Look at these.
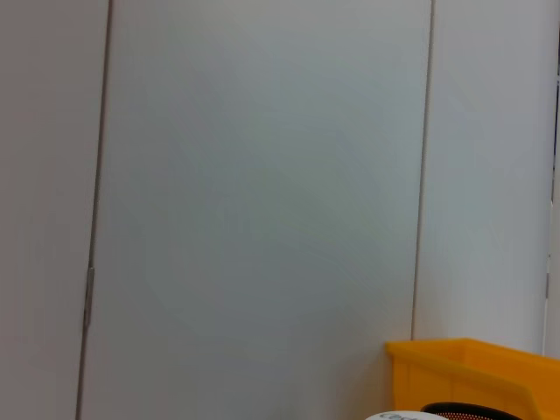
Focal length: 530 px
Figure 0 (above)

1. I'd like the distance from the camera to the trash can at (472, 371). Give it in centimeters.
52.9 cm
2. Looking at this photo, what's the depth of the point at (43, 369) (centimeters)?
39.3 cm
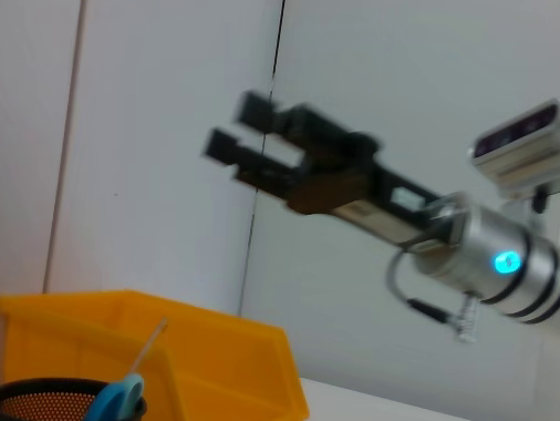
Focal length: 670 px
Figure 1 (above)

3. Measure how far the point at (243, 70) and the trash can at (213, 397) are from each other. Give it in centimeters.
43.9 cm
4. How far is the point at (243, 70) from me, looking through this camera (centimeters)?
85.9 cm
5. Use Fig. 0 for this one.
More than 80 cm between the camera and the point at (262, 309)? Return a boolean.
False
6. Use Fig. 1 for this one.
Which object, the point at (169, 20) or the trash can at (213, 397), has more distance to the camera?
The point at (169, 20)
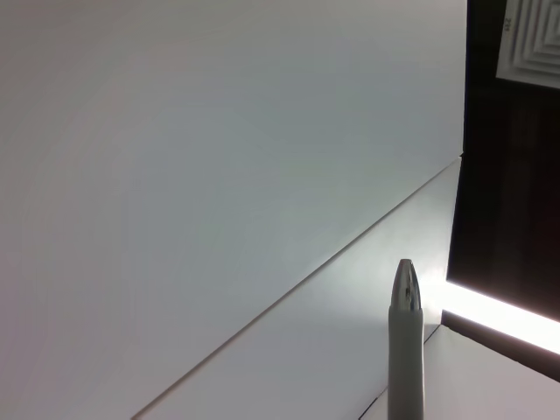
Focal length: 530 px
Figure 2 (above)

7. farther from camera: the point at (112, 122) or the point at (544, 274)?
The point at (544, 274)
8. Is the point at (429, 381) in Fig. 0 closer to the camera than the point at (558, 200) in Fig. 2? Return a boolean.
True
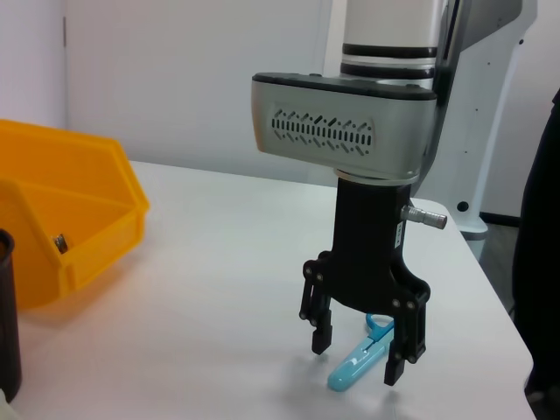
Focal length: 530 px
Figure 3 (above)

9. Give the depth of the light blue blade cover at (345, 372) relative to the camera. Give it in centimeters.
40.8 cm
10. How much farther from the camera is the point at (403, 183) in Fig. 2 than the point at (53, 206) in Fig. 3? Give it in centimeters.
26.5 cm
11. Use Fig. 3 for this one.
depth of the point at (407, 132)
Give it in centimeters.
29.2 cm
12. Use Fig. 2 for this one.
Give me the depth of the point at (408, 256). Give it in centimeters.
91.3 cm
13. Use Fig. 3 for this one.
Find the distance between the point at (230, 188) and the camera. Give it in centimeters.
78.6 cm
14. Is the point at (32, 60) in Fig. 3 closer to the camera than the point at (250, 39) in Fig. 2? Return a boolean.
False
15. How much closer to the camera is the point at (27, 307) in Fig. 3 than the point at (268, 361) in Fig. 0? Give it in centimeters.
8.5 cm
